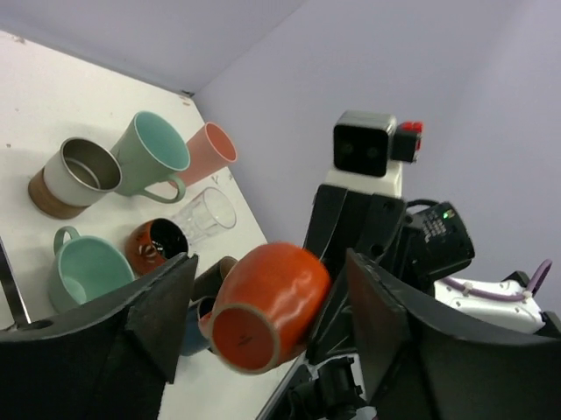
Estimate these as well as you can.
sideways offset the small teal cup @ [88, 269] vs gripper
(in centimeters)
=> left 22.8 centimeters
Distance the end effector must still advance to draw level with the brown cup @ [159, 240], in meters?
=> 0.224 meters
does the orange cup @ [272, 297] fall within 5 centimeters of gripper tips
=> yes
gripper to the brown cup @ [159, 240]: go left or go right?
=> left
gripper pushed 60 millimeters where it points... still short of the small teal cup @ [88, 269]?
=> yes
